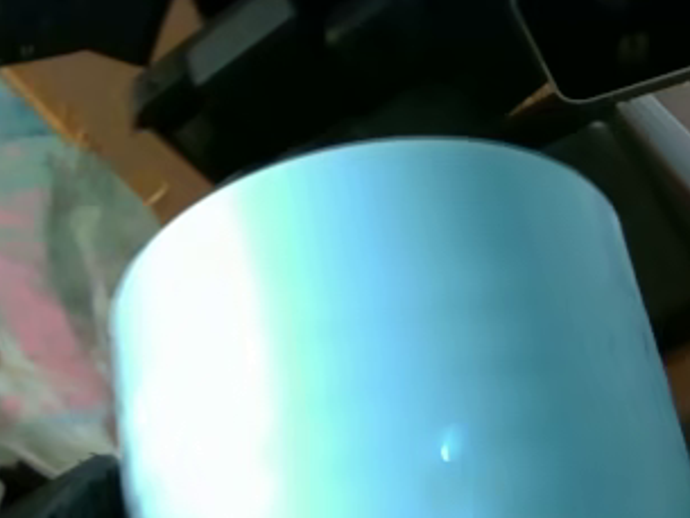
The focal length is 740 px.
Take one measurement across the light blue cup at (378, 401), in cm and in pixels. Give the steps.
Actual size ≈ 6.6 cm
Edge pixels: (120, 406), (667, 396)
Size in the image = sqrt((667 - 120)^2 + (406 - 396)^2) = 547 px
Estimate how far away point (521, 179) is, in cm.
8.9
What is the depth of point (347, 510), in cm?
7.0
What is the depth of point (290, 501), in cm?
7.1
